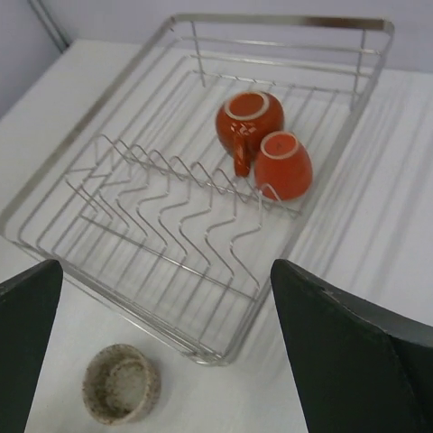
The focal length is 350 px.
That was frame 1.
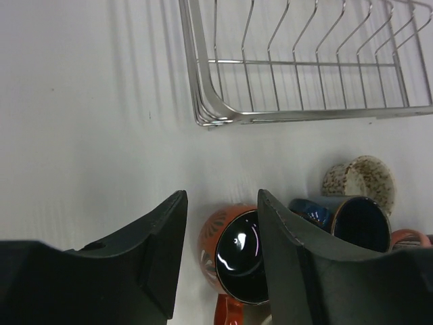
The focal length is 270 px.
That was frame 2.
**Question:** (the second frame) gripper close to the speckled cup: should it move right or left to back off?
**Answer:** Left.

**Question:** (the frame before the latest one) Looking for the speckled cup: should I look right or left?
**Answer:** Left.

